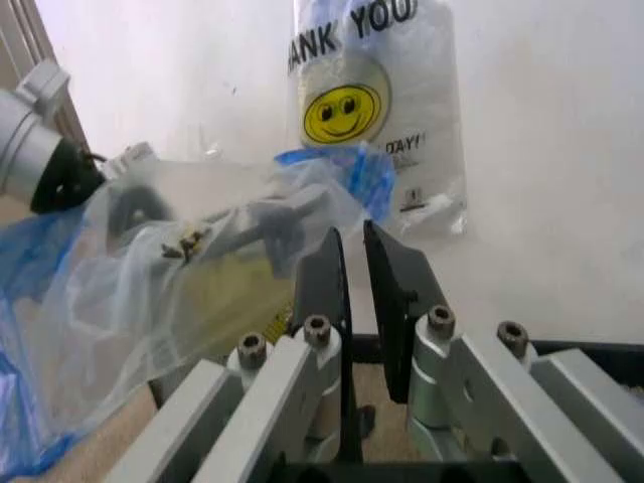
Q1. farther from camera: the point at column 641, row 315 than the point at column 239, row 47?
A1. no

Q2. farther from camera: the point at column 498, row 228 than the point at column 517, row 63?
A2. yes

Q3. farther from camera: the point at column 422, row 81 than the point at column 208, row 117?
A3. no

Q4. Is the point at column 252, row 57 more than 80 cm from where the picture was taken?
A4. no

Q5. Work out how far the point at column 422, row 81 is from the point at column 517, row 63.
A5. approximately 12 cm

